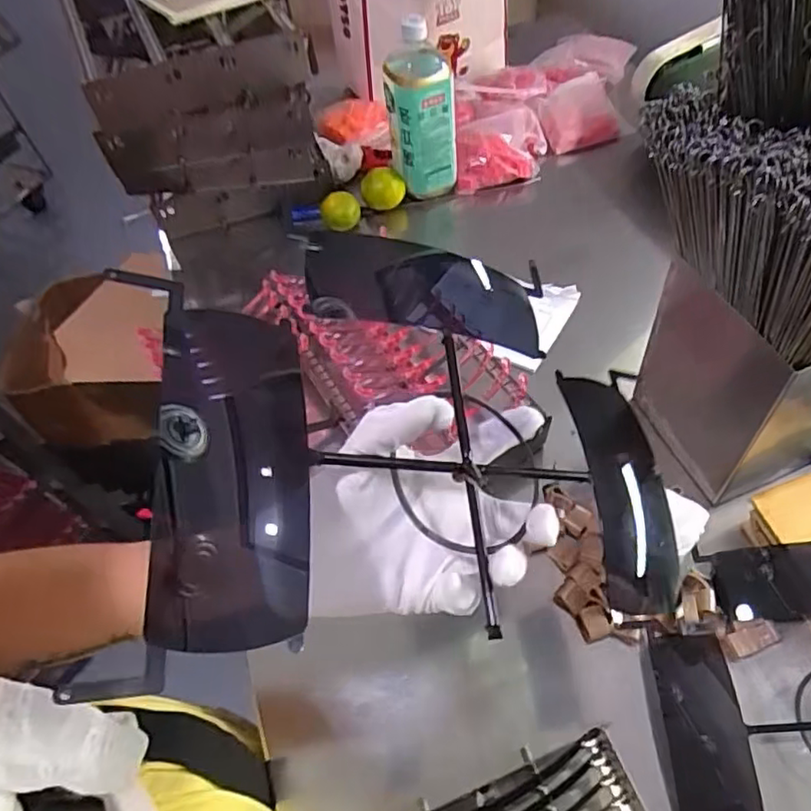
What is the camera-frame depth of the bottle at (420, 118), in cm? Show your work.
Edge pixels: (412, 14), (428, 199)
Actual size across the view ≈ 24.9 cm
Apparent size = √((428 - 412)² + (199 - 14)²) = 186 px
Focal length ≈ 620 px
Depth = focal length · actual size / apparent size = 620 · 24.9 / 186 = 83.0 cm
